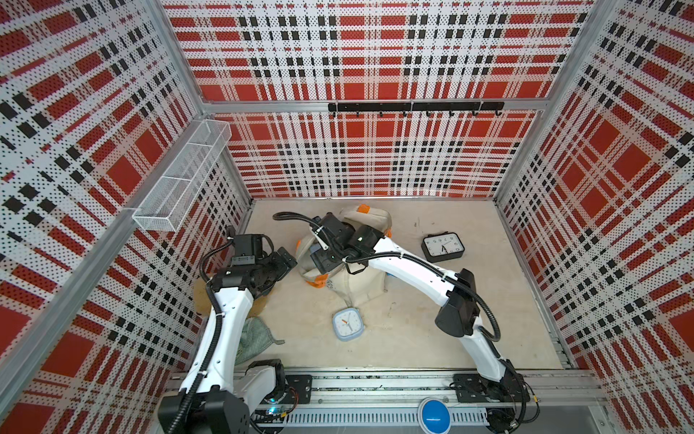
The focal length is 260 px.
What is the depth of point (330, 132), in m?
1.02
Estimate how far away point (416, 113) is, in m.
0.96
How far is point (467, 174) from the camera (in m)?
1.19
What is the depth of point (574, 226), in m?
0.83
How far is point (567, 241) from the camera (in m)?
0.86
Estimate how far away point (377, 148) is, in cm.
108.5
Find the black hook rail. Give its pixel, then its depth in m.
(427, 106), 0.886 m
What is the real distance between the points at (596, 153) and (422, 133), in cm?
53.4
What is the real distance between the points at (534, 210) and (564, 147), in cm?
25.4
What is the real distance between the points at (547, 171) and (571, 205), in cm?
16.7
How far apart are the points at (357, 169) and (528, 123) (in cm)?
67.6
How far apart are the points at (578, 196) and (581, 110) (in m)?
0.26
